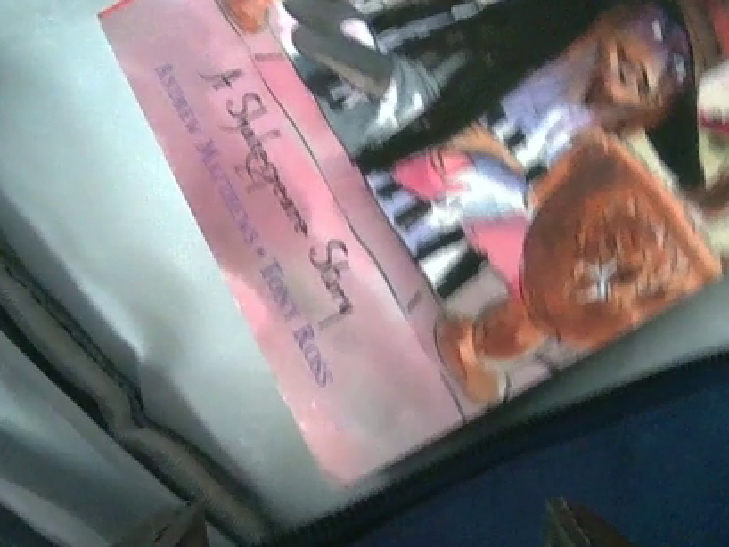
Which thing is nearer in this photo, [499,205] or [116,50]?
[499,205]

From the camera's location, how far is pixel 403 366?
5.43 inches

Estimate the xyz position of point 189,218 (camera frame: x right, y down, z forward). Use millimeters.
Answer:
(-39, -12, 157)

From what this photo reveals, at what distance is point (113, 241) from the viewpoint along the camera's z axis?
0.521 ft

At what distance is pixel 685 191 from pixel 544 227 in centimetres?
2.8

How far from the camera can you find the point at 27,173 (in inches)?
6.44

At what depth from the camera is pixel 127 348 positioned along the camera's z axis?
155 millimetres

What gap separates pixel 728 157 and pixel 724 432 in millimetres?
54

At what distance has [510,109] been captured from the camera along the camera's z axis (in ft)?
0.489

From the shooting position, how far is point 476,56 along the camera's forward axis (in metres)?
0.154

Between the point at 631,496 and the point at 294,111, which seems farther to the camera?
the point at 294,111

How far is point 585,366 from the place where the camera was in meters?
0.134

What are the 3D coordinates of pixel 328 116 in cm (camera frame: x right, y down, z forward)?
(-0.8, -3.5, 15.6)

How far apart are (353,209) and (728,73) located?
0.082 m

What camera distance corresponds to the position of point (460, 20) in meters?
0.157

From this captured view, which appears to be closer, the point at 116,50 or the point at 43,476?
the point at 43,476

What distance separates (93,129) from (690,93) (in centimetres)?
13.3

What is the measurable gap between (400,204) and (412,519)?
6.3 cm

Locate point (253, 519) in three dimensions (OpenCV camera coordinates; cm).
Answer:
(-2.3, 5.1, 14.3)

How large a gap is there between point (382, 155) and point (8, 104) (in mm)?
93

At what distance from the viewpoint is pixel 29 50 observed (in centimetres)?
17.0
